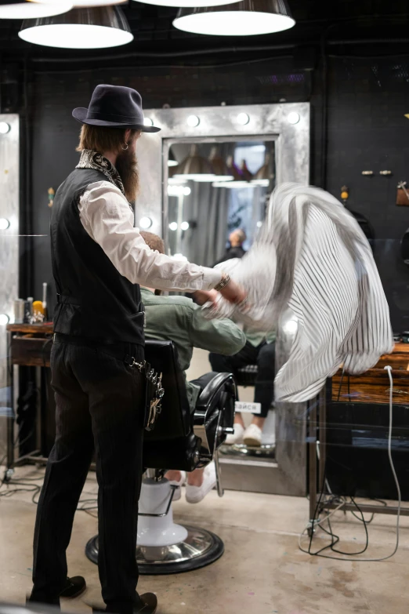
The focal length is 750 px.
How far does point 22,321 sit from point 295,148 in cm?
142

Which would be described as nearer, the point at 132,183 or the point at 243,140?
the point at 132,183

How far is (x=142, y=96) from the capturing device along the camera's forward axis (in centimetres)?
313

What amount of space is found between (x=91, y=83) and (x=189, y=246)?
810 mm

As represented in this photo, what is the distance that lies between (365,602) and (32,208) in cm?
213

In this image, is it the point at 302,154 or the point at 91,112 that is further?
the point at 302,154

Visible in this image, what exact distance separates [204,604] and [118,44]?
1981mm

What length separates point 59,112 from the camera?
10.9ft

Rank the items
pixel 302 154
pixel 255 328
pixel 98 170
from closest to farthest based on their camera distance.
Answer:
1. pixel 98 170
2. pixel 255 328
3. pixel 302 154

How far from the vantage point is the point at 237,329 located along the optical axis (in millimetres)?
2619

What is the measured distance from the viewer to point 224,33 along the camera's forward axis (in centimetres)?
279

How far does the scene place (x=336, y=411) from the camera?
2.40 meters

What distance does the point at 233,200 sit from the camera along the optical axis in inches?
126

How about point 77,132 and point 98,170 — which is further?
point 77,132

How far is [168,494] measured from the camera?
288 cm

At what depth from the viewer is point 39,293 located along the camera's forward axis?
338 centimetres

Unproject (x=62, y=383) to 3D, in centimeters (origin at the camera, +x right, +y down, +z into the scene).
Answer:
(-41, 22, 217)

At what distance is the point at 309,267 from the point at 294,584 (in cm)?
119

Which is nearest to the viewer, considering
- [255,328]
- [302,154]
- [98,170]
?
[98,170]

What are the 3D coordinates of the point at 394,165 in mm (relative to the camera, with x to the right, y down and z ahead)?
(600, -448, 2354)

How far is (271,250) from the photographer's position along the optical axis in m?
1.97

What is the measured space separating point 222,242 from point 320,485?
114cm

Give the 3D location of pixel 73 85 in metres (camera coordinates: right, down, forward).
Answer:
(-0.56, -0.95, 3.20)
